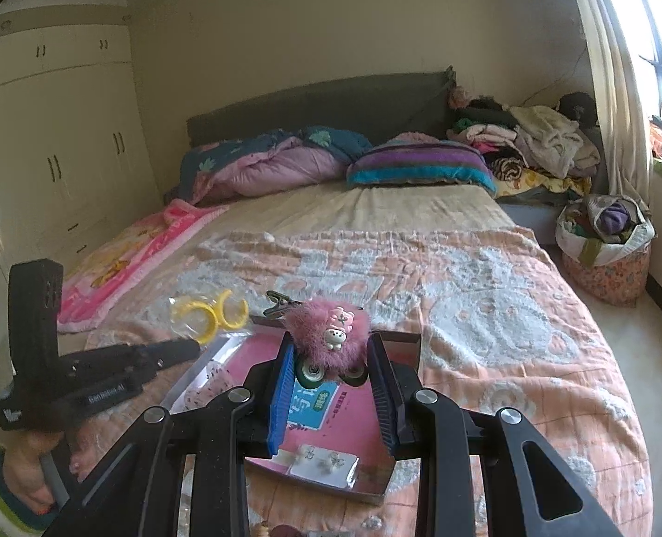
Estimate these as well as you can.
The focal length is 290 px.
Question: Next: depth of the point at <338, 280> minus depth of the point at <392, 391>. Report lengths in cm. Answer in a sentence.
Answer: Depth-wise, the point at <338, 280> exceeds the point at <392, 391> by 51 cm.

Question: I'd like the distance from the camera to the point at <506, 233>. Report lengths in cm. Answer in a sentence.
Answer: Along the camera's viewing axis, the point at <506, 233> is 60 cm out.

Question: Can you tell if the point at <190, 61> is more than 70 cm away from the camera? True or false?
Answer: true

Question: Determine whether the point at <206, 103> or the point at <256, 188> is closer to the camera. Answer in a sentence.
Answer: Comparing the point at <206, 103> and the point at <256, 188>, the smaller distance from the camera belongs to the point at <256, 188>.

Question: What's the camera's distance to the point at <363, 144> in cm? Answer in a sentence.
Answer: Seen from the camera, the point at <363, 144> lies at a depth of 134 cm.

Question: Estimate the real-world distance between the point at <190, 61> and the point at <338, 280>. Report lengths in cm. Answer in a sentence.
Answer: The point at <190, 61> and the point at <338, 280> sit about 264 cm from each other.

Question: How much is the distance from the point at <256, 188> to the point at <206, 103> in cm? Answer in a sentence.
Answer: The real-world distance between the point at <256, 188> and the point at <206, 103> is approximately 150 cm.

